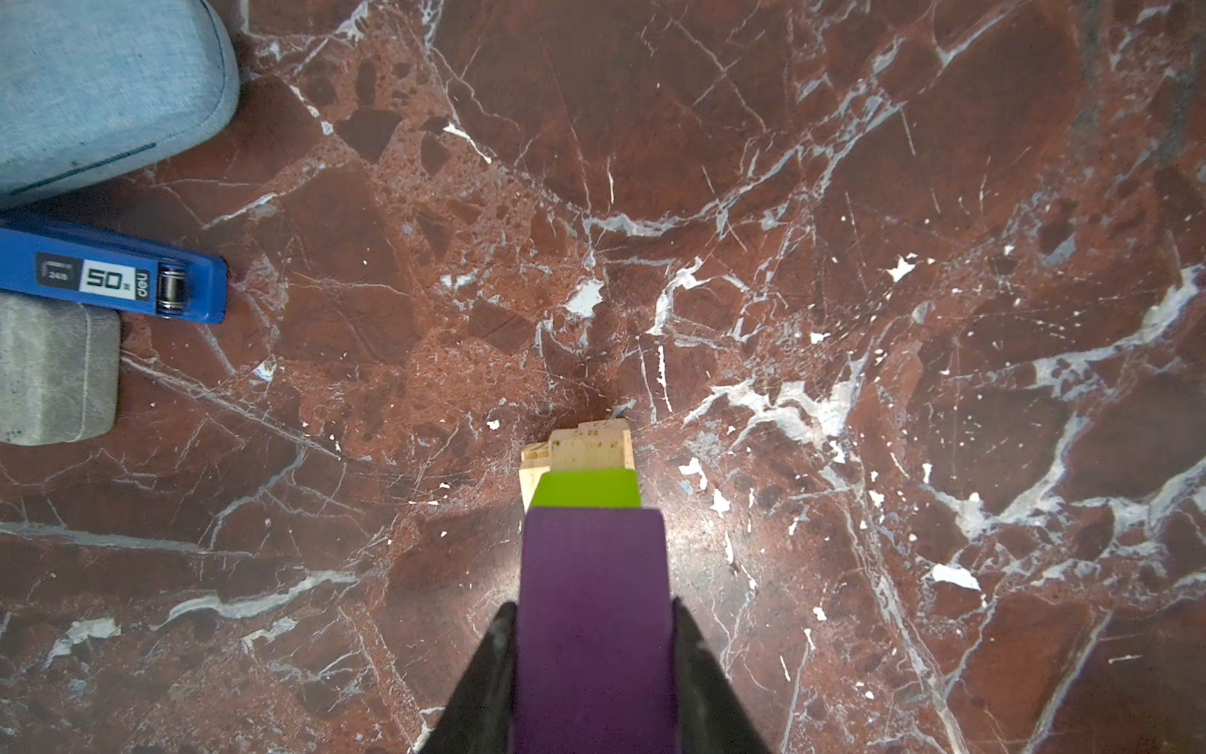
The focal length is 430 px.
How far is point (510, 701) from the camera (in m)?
0.08
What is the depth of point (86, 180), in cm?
20.3
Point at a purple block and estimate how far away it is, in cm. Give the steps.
Pixel: (597, 619)
Endpoints: (516, 630), (672, 630)
Span in the image = 672 - 516 = 156 px
Actual span ≈ 2.9 cm
Depth = focal length · actual span / span in the image = 430 · 2.9 / 156 = 8.0 cm
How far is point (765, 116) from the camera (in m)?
0.20
